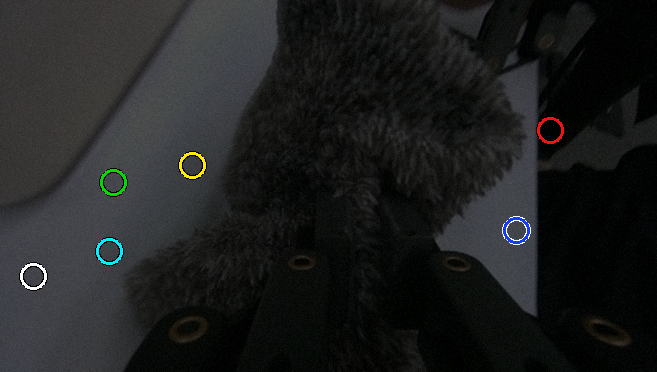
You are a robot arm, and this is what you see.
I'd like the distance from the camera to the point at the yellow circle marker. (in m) 0.200
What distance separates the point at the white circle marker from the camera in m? 0.162
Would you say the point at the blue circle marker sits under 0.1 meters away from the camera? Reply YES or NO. NO
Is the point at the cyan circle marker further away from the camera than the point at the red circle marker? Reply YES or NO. NO
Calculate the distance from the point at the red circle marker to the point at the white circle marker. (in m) 0.568
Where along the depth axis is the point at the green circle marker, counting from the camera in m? 0.188
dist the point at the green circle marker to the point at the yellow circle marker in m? 0.043
